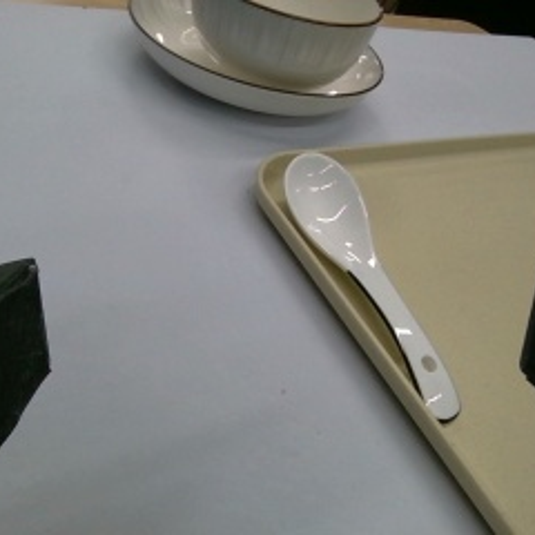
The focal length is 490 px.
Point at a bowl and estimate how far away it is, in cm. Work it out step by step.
Pixel: (295, 41)
Opposite edges: (208, 43), (366, 43)
Apparent size = 366 - 208 = 158 px
True size ~ 9.0 cm
Distance = focal length * true size / apparent size = 490 * 9.0 / 158 = 27.9 cm
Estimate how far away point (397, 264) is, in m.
0.240
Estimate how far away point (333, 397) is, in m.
0.180
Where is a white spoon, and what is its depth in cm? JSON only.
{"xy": [324, 197], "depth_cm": 23.5}
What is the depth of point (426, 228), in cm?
26.6
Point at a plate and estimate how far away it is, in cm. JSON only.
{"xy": [351, 88], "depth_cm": 31.9}
